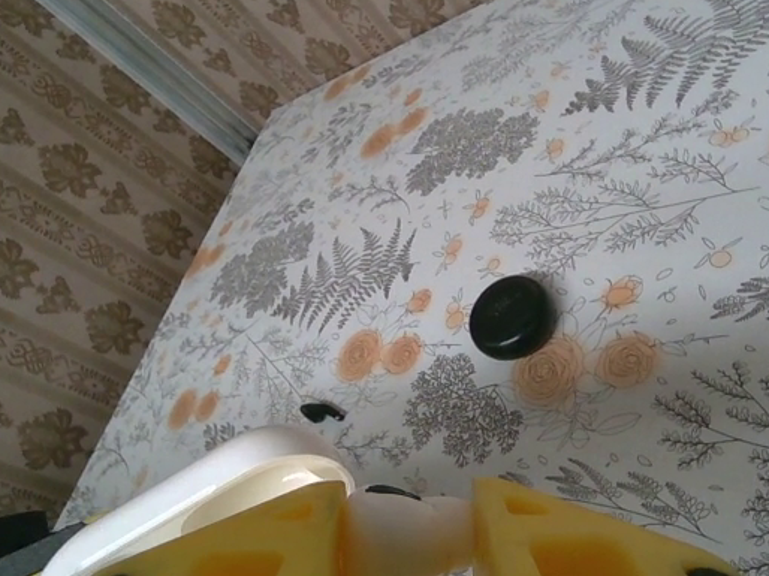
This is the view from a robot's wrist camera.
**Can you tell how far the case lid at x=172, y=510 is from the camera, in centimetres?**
9.1 cm

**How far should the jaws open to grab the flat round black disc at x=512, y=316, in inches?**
1.9 in

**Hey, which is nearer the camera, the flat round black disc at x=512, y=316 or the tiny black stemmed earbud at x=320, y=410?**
the flat round black disc

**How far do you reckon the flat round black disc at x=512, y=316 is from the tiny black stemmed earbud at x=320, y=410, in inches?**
6.1 in

